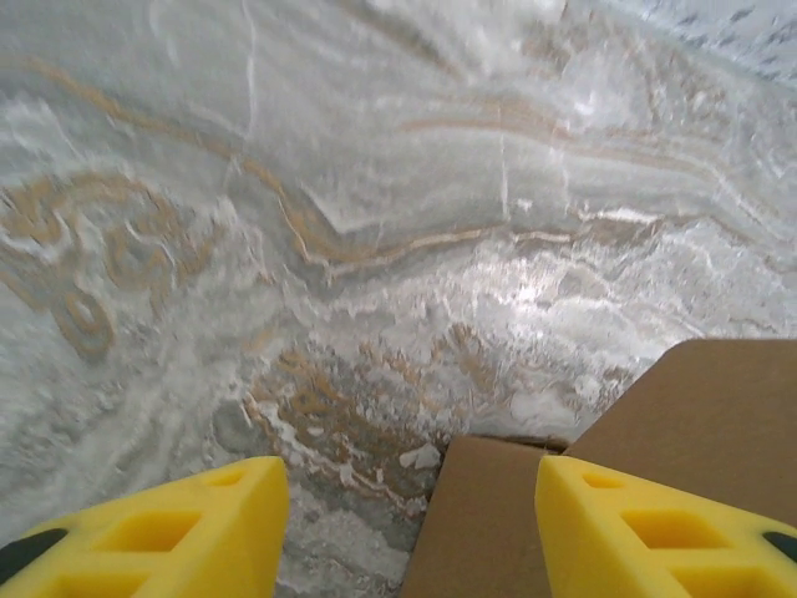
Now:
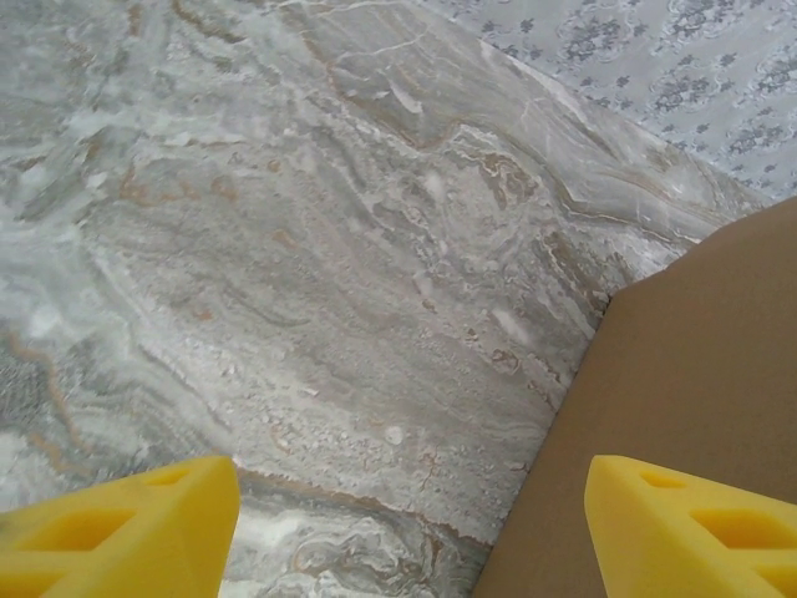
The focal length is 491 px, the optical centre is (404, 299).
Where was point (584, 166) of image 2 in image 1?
[367, 120]
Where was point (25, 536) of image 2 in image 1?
on the gripper
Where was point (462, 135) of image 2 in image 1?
out of view
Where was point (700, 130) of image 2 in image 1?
out of view
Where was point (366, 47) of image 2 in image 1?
out of view
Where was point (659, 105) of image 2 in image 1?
out of view
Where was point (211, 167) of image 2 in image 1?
out of view
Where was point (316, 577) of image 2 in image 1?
out of view
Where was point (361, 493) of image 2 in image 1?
out of view
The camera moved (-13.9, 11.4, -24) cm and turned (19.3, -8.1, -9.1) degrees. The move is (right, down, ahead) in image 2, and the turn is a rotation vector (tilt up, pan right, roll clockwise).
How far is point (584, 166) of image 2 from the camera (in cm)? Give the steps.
In image 1: (367, 120)
Lens distortion: small
With the camera's turn undone = (367, 120) rotated by (-19.3, 8.1, 9.1) degrees = (451, 294)
Parallax in x = 451 − 584 = -133 px
Pixels from centre = 451 − 404 = 47 px
Depth = (focal length × move right − pixels from centre × move ahead) / parallax = (491 × (-13.9) − 47 × (-24)) / (-133) = (-6824.9 − (-1128)) / (-133) = -5696.9 / (-133) = 42.8 cm
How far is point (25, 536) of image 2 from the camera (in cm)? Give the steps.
In image 1: it moves with the camera, so can't triangulate
Depth by eye ≈ 6.3 cm
